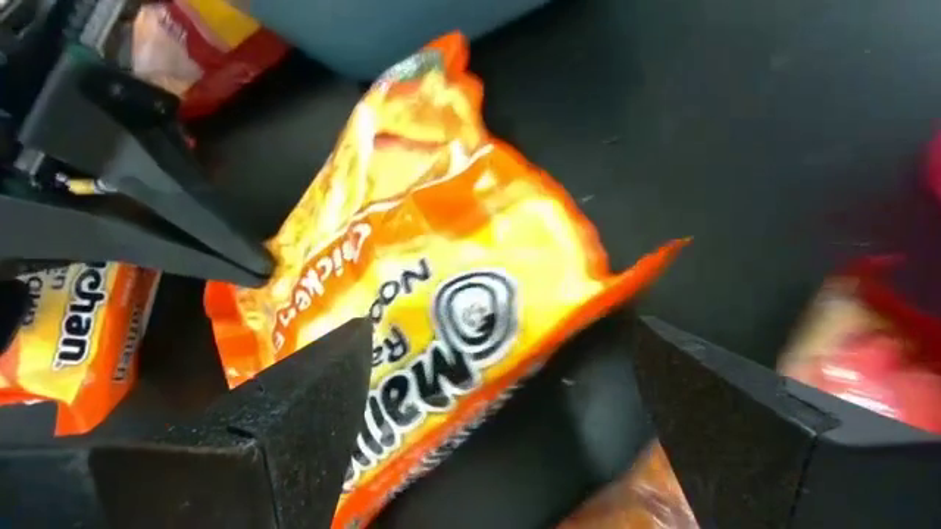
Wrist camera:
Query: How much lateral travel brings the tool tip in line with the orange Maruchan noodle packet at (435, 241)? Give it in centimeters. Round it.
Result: Left by 2 centimeters.
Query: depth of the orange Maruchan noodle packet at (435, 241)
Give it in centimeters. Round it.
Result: 13 centimeters.
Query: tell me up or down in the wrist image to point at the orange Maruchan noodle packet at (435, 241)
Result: Up.
